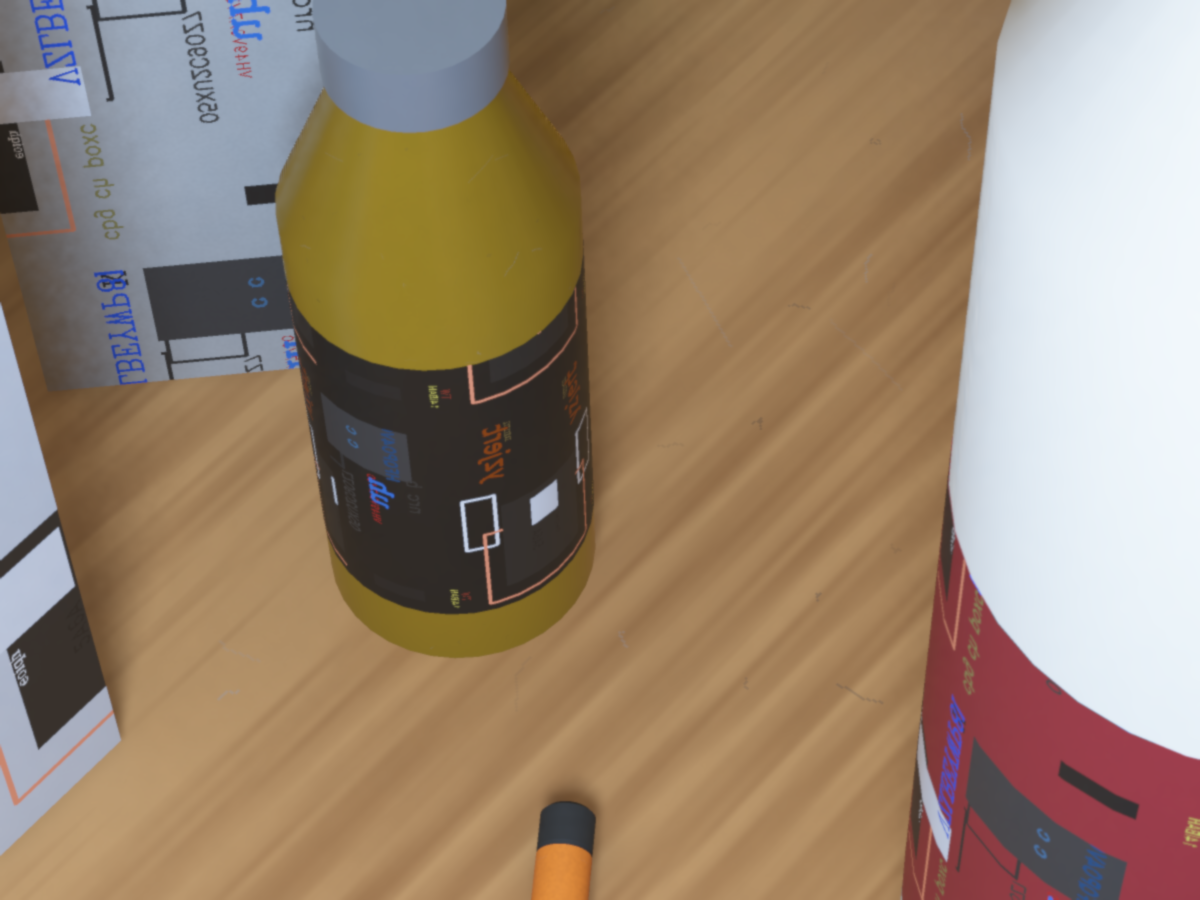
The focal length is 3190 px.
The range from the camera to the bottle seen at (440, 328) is 20.4 inches.
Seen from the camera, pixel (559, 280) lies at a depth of 20.7 inches.
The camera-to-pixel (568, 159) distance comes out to 20.8 inches.
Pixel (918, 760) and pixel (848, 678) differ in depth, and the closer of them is pixel (918, 760).
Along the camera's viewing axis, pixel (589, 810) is 22.4 inches out.
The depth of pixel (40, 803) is 22.6 inches.
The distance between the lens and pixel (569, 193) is 20.6 inches.
